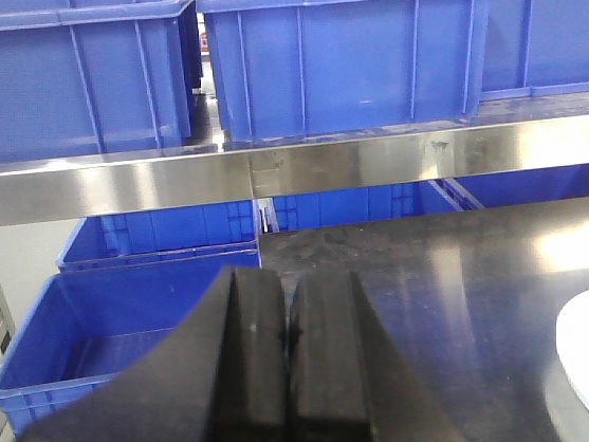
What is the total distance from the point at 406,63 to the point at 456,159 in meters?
0.13

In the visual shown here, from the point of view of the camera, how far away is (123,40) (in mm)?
550

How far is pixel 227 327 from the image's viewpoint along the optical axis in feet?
0.30

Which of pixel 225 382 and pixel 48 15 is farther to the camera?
pixel 48 15

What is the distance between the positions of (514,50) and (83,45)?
0.55 m

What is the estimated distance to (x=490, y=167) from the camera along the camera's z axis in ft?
1.99

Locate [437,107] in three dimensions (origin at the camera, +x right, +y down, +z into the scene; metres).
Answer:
(0.174, -0.139, 0.639)

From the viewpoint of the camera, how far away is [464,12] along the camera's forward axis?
595 mm

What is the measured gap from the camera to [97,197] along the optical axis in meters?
0.58

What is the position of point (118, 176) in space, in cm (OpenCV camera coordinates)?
(-19.5, -5.0, 57.1)

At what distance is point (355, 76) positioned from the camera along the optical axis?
0.61 m

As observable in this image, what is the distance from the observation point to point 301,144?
59.1 centimetres

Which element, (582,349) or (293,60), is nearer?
(582,349)

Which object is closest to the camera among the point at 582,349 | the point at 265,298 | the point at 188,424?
the point at 188,424

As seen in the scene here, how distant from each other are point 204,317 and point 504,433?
32.9 centimetres

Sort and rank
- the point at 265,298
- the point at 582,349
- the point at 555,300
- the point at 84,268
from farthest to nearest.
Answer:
1. the point at 84,268
2. the point at 555,300
3. the point at 582,349
4. the point at 265,298

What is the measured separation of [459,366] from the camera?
0.41m

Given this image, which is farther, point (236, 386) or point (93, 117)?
point (93, 117)

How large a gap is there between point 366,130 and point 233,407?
57.5 cm

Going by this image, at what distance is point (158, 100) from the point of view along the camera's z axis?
0.58 m

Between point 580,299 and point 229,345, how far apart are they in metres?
0.42

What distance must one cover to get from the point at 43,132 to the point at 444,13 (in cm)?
47.5

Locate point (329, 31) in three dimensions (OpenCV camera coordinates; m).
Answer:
(0.039, -0.215, 0.582)
